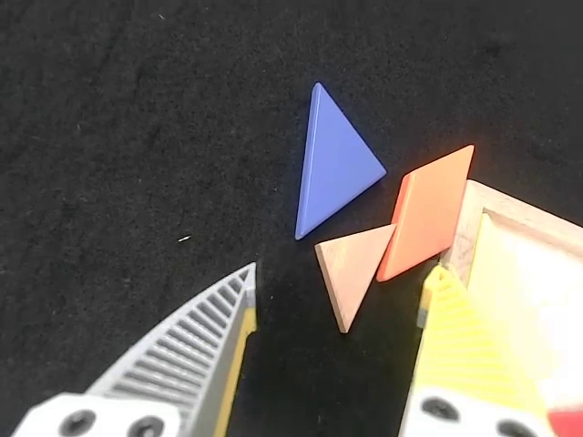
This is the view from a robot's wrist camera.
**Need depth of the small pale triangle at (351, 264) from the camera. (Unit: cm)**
~15.9 centimeters.

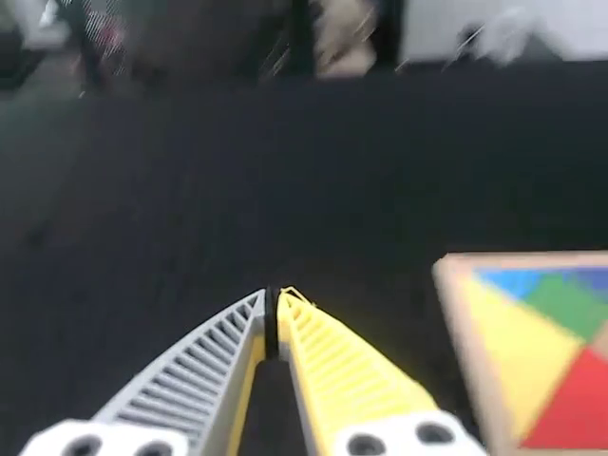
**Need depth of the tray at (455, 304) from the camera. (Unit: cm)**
~24.7 centimeters.

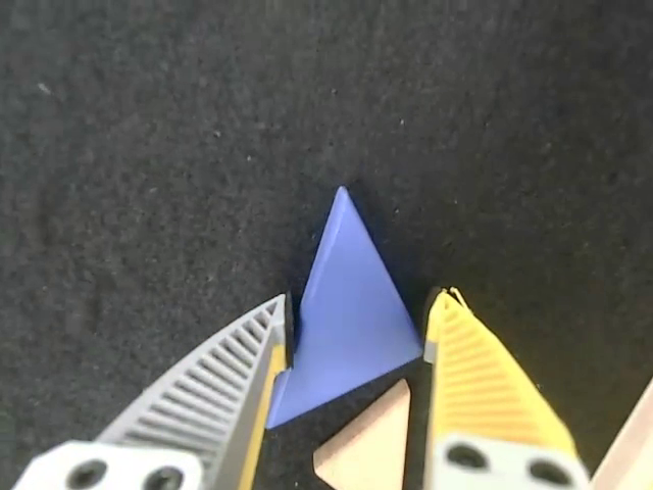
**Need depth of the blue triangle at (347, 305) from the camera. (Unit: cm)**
~11.0 centimeters.

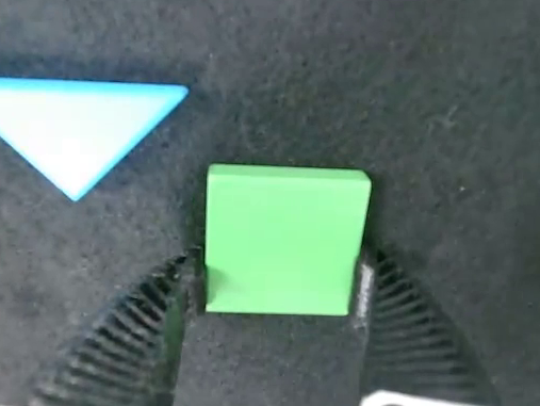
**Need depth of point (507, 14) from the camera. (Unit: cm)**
~10.0 centimeters.

